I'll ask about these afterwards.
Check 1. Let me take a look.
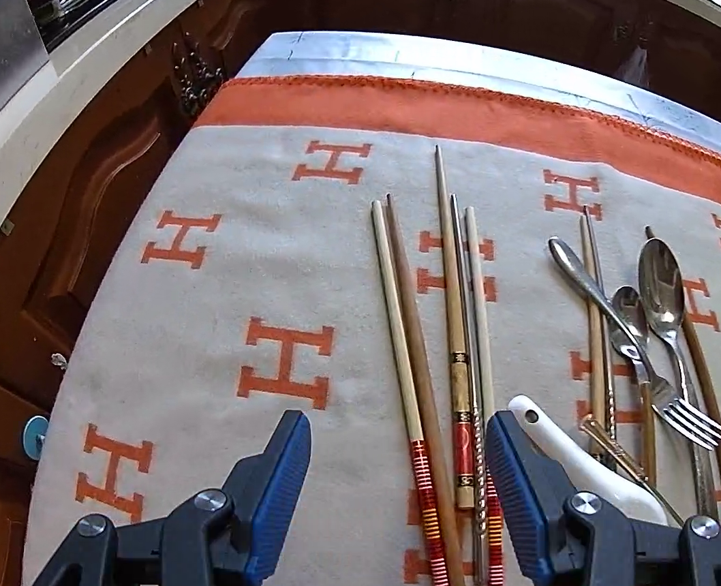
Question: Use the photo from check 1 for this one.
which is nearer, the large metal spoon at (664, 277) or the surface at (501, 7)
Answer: the large metal spoon at (664, 277)

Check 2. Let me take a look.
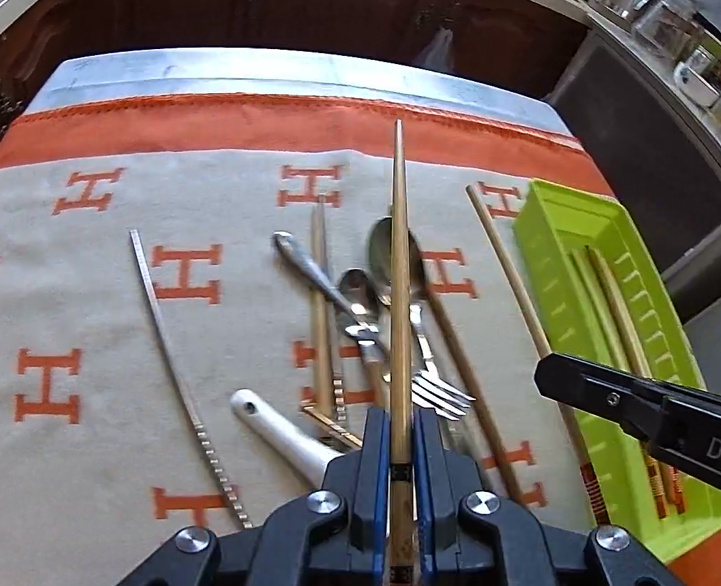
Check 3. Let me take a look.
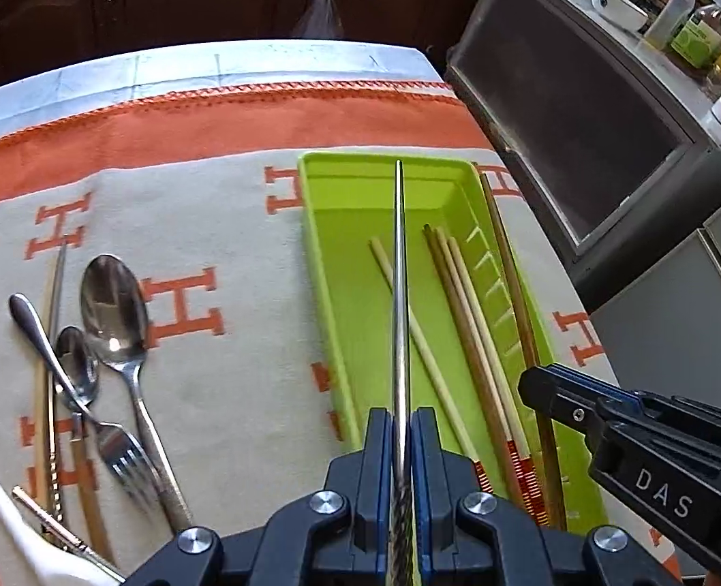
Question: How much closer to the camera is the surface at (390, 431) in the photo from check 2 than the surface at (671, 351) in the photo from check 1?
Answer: 0.089 m

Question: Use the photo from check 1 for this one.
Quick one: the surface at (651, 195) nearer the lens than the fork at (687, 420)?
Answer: no

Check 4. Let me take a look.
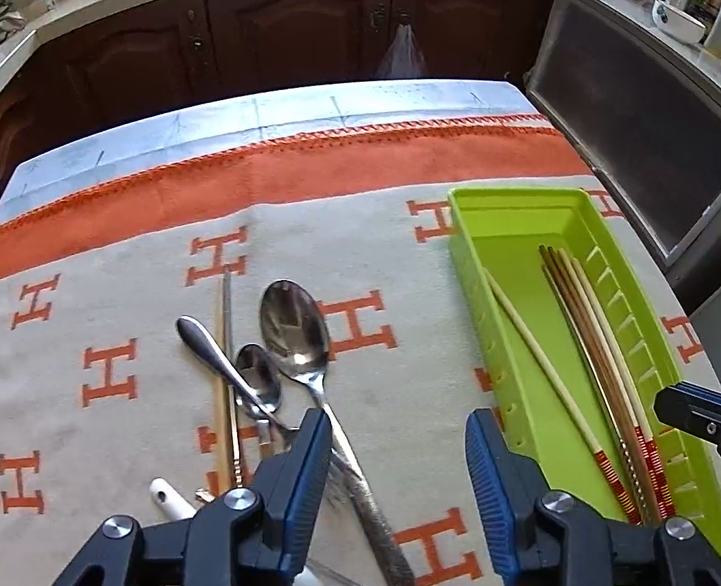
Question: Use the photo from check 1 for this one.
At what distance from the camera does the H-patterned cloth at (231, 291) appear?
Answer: 0.230 m

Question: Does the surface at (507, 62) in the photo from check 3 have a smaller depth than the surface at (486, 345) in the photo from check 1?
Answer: no

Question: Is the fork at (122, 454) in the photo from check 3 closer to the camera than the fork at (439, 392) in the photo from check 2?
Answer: yes

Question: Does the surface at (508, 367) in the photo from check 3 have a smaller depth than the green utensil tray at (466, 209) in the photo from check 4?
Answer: yes

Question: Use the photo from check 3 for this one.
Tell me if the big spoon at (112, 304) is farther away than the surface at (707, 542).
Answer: yes

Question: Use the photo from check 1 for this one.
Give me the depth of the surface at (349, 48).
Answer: 0.393 m

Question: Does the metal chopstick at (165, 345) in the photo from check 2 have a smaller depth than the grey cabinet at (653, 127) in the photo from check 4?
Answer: yes

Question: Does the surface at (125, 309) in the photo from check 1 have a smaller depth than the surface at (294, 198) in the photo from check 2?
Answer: yes

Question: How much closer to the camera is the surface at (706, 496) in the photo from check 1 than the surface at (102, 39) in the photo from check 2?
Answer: 0.463 m

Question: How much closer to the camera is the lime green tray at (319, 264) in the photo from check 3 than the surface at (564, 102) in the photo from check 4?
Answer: 0.584 m

